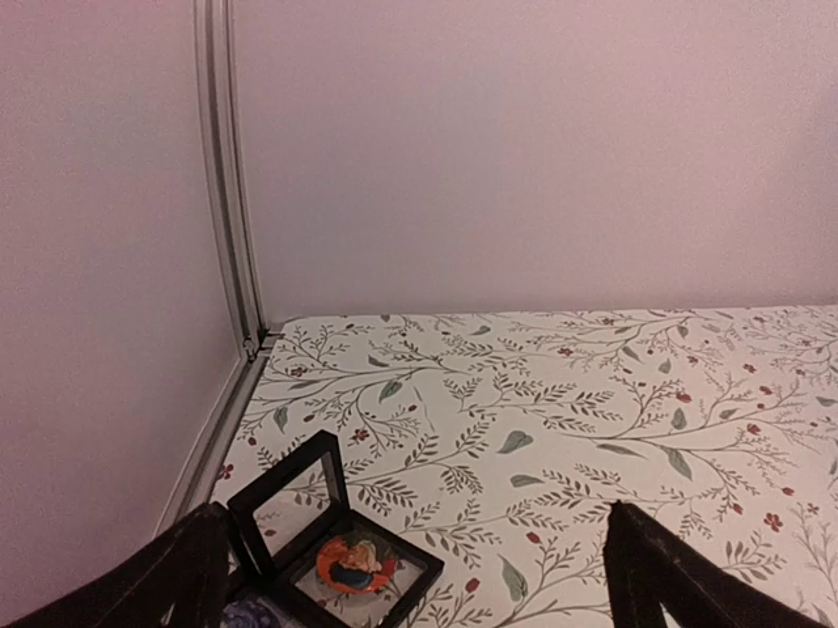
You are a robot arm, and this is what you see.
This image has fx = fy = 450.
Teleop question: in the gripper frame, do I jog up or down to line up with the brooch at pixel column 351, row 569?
down
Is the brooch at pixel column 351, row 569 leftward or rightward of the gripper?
left
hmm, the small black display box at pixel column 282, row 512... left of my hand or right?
left
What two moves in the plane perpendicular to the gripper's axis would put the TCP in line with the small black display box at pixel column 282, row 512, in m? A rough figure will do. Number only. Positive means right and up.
[-0.09, -0.14]
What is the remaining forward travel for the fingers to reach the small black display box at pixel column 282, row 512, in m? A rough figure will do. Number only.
0.12
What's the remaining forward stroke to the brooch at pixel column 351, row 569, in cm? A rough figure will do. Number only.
7
